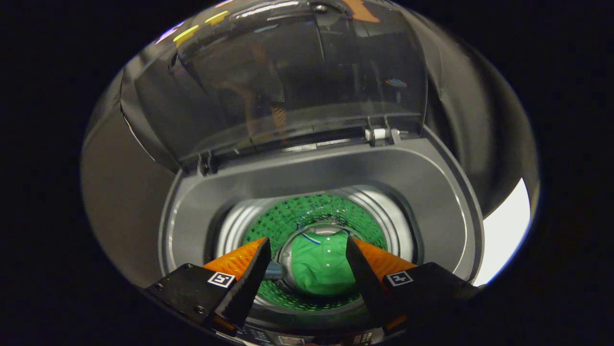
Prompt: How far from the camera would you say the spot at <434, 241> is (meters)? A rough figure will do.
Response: Looks like 0.11 meters.

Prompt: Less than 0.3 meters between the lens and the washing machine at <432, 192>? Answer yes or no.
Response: yes

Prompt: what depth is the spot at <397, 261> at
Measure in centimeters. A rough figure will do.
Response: 9 centimeters from the camera.

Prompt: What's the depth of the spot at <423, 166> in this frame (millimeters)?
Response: Depth: 123 millimeters.

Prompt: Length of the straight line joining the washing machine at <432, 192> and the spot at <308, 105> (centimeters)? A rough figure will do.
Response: Somewhere around 16 centimeters.

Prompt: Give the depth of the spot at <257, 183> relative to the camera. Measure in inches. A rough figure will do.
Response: The spot at <257, 183> sits about 7 inches away.

